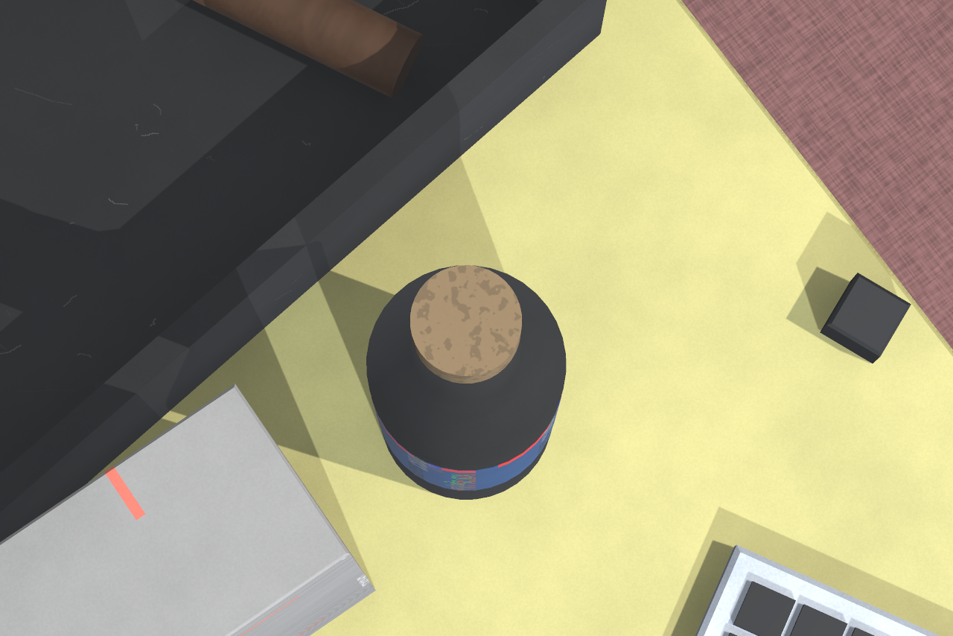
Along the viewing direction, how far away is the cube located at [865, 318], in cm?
Roughly 97 cm from the viewpoint.
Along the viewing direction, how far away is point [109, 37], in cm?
Roughly 101 cm from the viewpoint.
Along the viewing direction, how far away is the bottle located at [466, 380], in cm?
Roughly 77 cm from the viewpoint.
